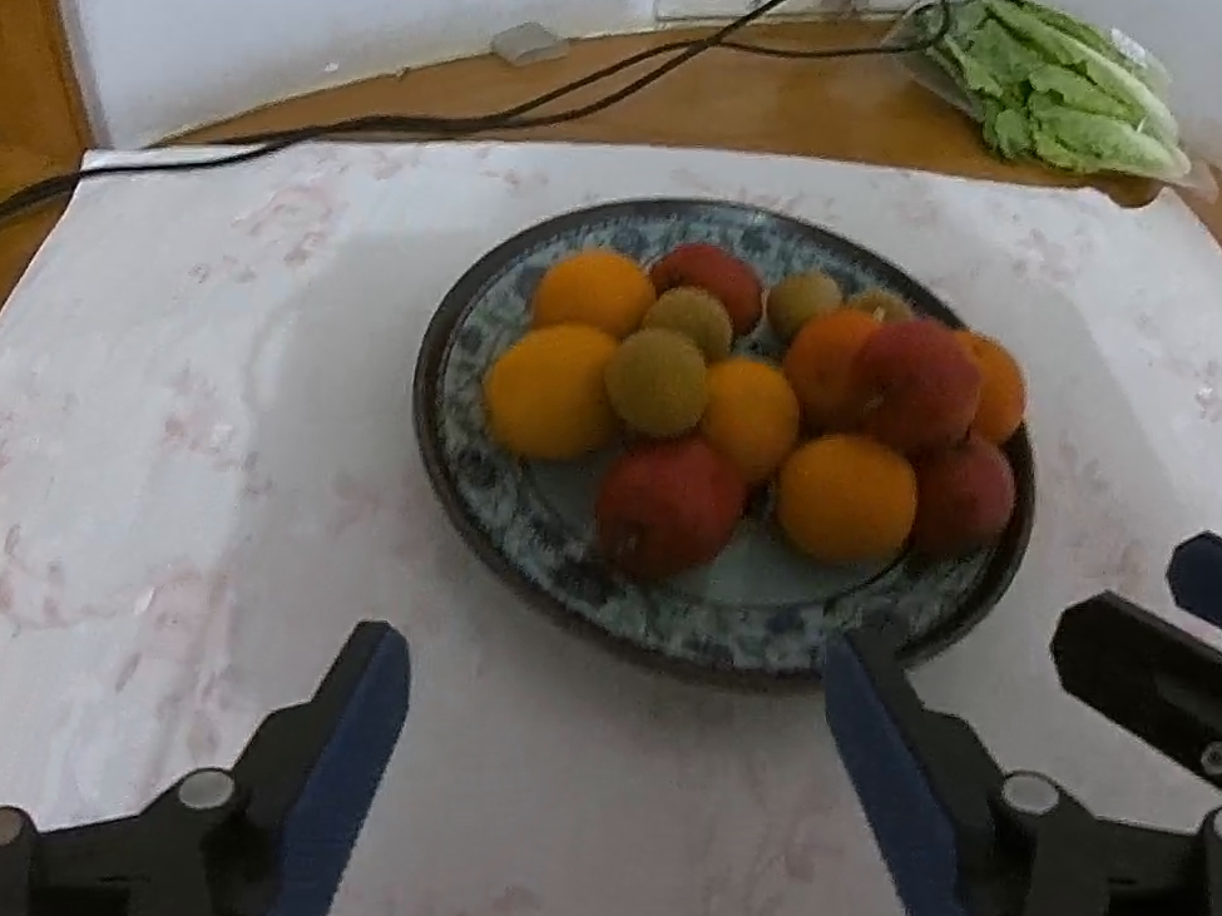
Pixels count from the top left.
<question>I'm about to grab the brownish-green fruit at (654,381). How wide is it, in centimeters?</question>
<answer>It measures about 2.2cm.</answer>
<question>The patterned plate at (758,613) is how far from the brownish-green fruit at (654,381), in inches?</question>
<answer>2.4in or so.</answer>
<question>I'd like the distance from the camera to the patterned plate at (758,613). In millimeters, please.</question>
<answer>Close to 175mm.</answer>
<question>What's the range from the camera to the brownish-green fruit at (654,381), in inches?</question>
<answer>6.6in, roughly.</answer>
